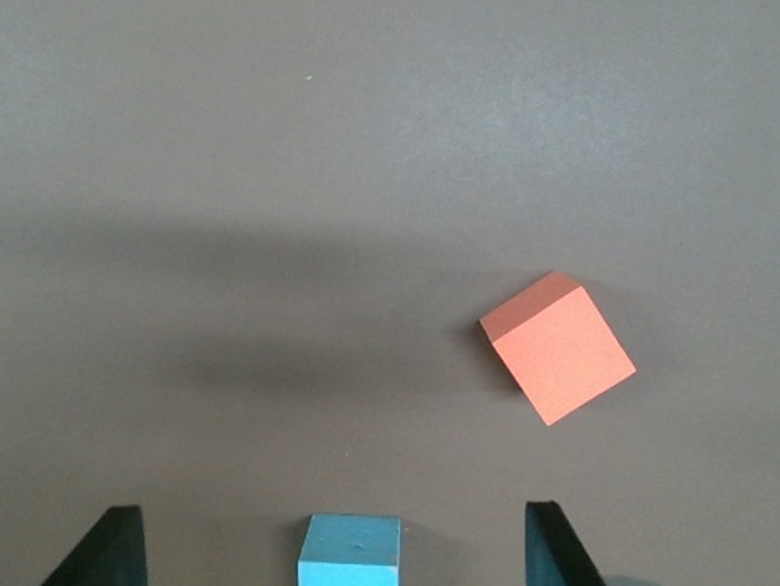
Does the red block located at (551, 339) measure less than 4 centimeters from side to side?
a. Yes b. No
b.
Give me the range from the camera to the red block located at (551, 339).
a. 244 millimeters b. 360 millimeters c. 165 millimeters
b.
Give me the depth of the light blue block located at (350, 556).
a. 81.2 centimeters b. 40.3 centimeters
b.
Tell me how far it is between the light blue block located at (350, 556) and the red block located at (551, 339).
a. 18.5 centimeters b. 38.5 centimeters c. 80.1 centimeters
a.
